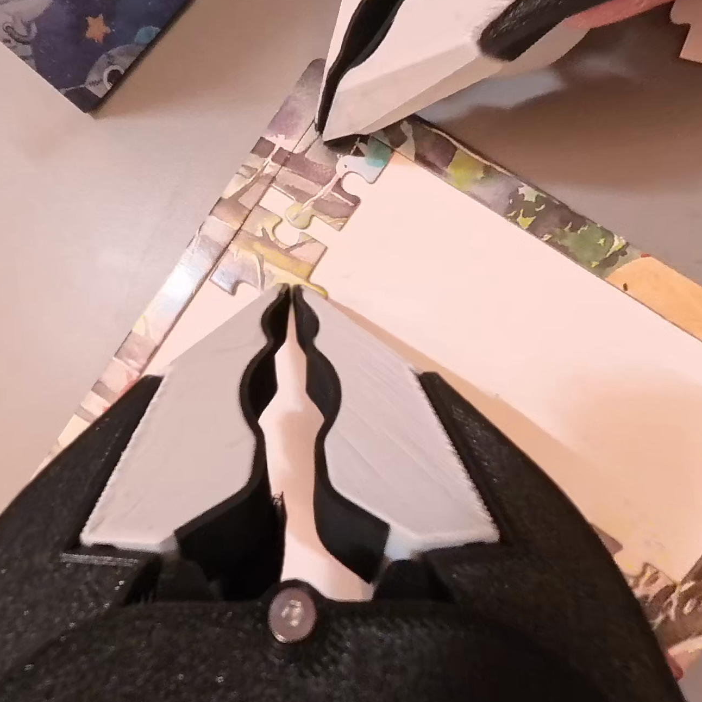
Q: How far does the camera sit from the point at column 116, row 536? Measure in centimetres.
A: 6.1 cm
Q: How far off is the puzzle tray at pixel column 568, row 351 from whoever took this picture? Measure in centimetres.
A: 15.6 cm
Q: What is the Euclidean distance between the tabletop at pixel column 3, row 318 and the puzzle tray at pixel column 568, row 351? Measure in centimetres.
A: 21.1 cm
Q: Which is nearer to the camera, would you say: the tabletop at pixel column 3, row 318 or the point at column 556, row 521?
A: the point at column 556, row 521
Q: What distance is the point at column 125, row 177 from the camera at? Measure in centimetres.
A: 15.7 cm
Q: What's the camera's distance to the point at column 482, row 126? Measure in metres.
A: 0.155 m
